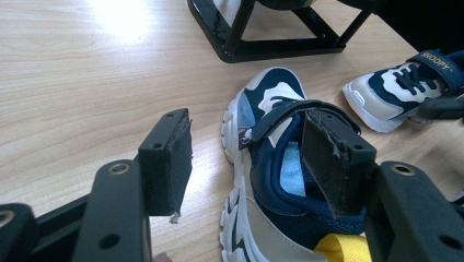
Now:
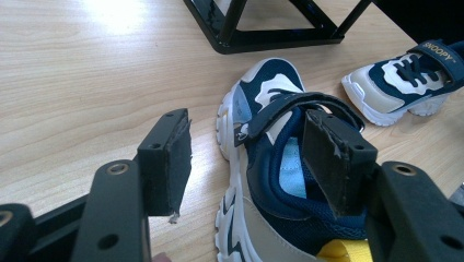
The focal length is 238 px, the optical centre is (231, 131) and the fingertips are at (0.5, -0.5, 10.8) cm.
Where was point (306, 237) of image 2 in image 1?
[304, 232]
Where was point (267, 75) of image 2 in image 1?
[270, 84]
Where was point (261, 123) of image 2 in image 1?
[264, 128]
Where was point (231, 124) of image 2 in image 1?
[236, 130]
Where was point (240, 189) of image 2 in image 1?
[243, 190]
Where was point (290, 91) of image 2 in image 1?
[292, 98]
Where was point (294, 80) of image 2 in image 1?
[296, 88]
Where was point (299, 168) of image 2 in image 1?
[299, 171]
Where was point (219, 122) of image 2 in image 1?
[224, 128]
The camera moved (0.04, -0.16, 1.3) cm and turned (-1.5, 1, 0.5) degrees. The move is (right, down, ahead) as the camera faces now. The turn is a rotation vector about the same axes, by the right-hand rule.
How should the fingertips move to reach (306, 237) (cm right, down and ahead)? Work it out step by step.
In image 1: (304, 232)
Lens distortion: small
With the camera's turn undone = (304, 232) rotated by (1.5, -1, -0.5) degrees = (300, 224)
Parallax in y = 224 - 237 = -13 px
Pixels from centre = 224 - 131 = 93 px
Depth = (focal length · move down - pixels from centre · move ahead) / parallax = (238 · (-0.16) - 93 · 1.3) / (-13) = (-38.08 - 120.9) / (-13) = -158.98 / (-13) = 12.2 cm
Right of the camera = (x - centre x) · depth / focal length = (306 - 231) · 12.2 / 238 = 3.8 cm
Down from the camera = (y - centre y) · depth / focal length = (237 - 131) · 12.2 / 238 = 5.4 cm
From the fingertips = (right, down, depth) - fingertips = (3.8, 5.4, 12.2) - (0.5, -0.5, 10.8) = (3.3, 5.9, 1.4) cm
Between the fingers? no
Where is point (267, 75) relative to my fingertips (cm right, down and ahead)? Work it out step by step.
In image 1: (270, 84)
Lens distortion: small
With the camera's turn undone = (270, 84) rotated by (1.5, -1, -0.5) degrees = (266, 77)
Parallax in y = 77 - 75 = 2 px, too small to triangulate
Estimated depth ≈ 23.3 cm
Right of the camera = (x - centre x) · depth / focal length = (267 - 231) · 23.3 / 238 = 3.5 cm
Down from the camera = (y - centre y) · depth / focal length = (75 - 131) · 23.3 / 238 = -5.5 cm
From the fingertips = (right, down, depth) - fingertips = (3.5, -5.5, 23.3) - (0.5, -0.5, 10.8) = (3.0, -5.0, 12.5) cm
Between the fingers? no
